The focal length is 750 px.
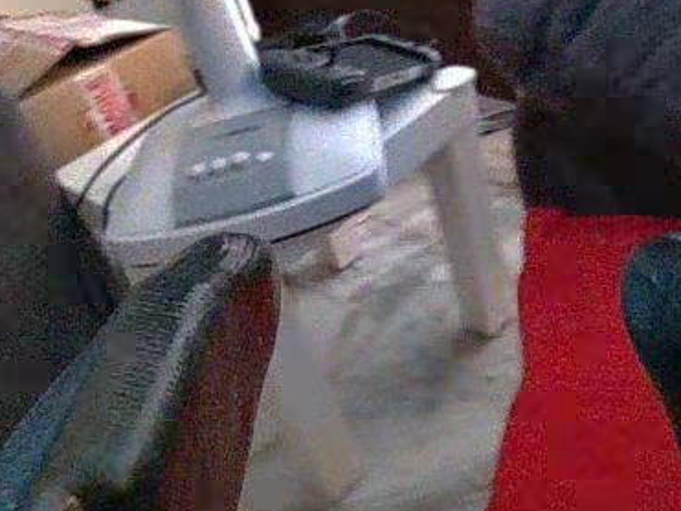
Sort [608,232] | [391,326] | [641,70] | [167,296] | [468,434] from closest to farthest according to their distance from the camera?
[167,296] → [641,70] → [608,232] → [468,434] → [391,326]

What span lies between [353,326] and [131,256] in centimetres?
43.5

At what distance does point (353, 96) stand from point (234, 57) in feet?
0.385

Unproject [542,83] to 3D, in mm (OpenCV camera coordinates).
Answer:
(101, -86, 357)

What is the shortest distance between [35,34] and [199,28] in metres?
0.374

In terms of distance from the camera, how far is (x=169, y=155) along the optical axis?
671mm

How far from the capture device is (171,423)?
64mm

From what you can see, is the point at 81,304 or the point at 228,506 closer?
the point at 228,506

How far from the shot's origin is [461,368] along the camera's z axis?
2.930ft

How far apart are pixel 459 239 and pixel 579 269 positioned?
18.41 inches

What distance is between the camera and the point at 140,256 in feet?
2.027

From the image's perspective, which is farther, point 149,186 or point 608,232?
point 149,186

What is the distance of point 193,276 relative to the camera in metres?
0.084

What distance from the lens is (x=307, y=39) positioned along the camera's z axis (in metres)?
0.808

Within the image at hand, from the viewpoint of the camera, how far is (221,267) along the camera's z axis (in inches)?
3.46

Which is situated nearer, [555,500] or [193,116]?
[555,500]

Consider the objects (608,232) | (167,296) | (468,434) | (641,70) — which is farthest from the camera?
(468,434)

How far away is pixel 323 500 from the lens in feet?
2.692

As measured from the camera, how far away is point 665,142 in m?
0.320

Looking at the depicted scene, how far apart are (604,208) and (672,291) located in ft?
1.059

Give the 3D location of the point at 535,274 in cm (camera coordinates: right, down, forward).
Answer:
(10.8, 1.1, 40.1)

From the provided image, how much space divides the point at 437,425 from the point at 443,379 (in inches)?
2.53

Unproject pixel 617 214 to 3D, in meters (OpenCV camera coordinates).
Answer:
(0.148, -0.022, 0.381)
